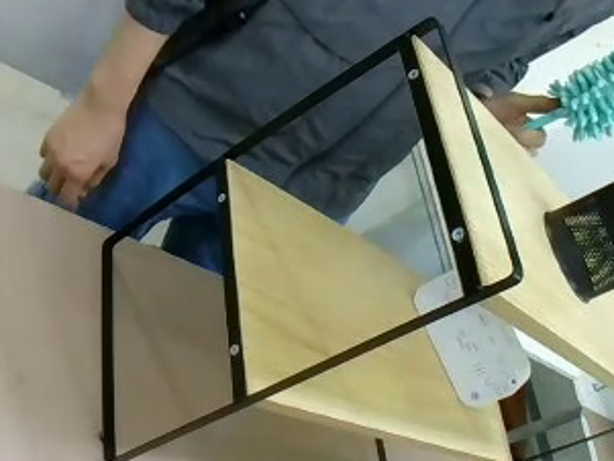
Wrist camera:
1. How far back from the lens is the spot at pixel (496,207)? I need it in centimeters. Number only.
42.5
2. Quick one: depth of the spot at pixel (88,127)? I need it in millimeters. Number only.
666
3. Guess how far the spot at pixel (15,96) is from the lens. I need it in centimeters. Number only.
184.6
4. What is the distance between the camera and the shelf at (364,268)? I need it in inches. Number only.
26.7
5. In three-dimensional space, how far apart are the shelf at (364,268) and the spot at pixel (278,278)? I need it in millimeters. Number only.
136
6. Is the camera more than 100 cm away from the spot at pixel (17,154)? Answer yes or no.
Yes.
